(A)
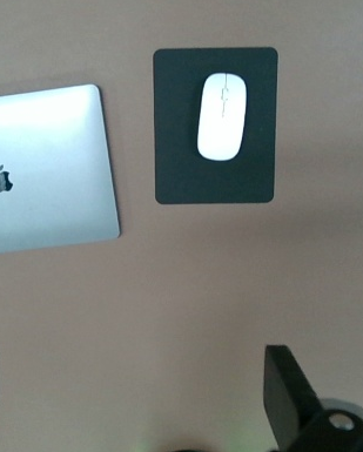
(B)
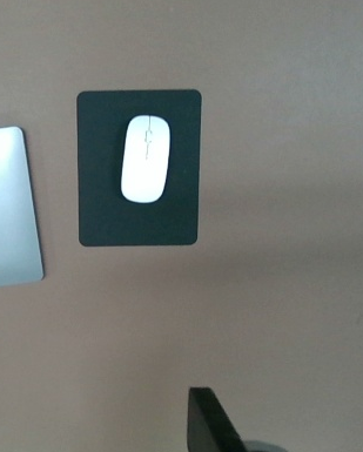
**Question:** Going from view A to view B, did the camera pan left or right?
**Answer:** right

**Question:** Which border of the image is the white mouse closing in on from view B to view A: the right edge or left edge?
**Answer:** right edge

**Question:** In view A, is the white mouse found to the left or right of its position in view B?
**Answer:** right

